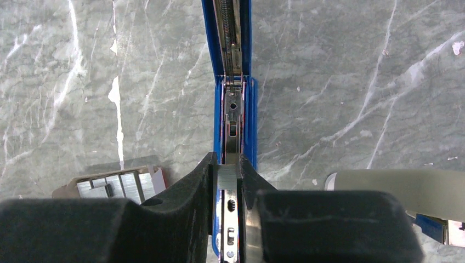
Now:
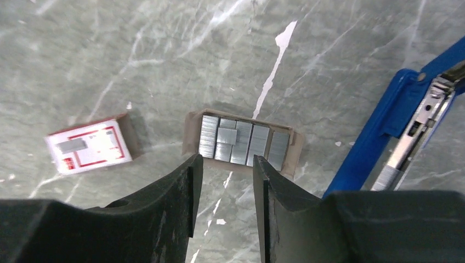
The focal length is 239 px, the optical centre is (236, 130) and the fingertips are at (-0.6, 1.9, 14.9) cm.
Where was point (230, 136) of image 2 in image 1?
[101, 193]
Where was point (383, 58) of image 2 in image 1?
[199, 76]
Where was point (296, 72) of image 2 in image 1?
[136, 116]
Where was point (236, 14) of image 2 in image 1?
[70, 91]
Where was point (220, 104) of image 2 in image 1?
[90, 168]
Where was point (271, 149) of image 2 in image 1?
[144, 190]
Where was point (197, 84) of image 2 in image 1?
[66, 158]
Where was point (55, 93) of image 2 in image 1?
out of view
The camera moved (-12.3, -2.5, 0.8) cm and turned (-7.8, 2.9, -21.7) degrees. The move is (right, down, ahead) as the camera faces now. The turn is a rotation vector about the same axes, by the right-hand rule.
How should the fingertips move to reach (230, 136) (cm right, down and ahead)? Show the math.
Match in image 1: (101, 193)
Lens distortion: small
With the camera's turn undone = (101, 193) rotated by (7.8, -2.9, 21.7) degrees = (78, 104)
Parallax in x = 78 - 230 = -152 px
Pixels from centre = 78 - 236 = -158 px
Depth = (focal length × move right - pixels from centre × move ahead) / parallax = (239 × (-12.3) - (-158) × 0.8) / (-152) = (-2939.7 - (-126.4)) / (-152) = -2813.3 / (-152) = 18.5 cm
Right of the camera = (x - centre x) × depth / focal length = (230 - 236) × 18.5 / 239 = -0.5 cm
Down from the camera = (y - centre y) × depth / focal length = (136 - 130) × 18.5 / 239 = 0.5 cm
Offset = (right, down, depth) - fingertips = (-0.5, 0.5, 18.5) - (-0.6, 1.9, 14.9) = (0.1, -1.4, 3.6) cm
Would the fingertips close on that exact spot? no
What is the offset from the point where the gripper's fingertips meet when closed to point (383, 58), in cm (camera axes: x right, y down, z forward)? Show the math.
Match in image 1: (199, 76)
Lens distortion: small
With the camera's turn undone = (199, 76) rotated by (7.8, -2.9, 21.7) degrees = (215, 28)
Parallax in x = 215 - 383 = -168 px
Pixels from centre = 215 - 236 = -21 px
Depth = (focal length × move right - pixels from centre × move ahead) / parallax = (239 × (-12.3) - (-21) × 0.8) / (-168) = (-2939.7 - (-16.8)) / (-168) = -2922.9 / (-168) = 17.4 cm
Right of the camera = (x - centre x) × depth / focal length = (383 - 236) × 17.4 / 239 = 10.7 cm
Down from the camera = (y - centre y) × depth / focal length = (58 - 130) × 17.4 / 239 = -5.2 cm
Offset = (right, down, depth) - fingertips = (10.7, -5.2, 17.4) - (-0.6, 1.9, 14.9) = (11.3, -7.1, 2.5) cm
Would the fingertips close on that exact spot? no
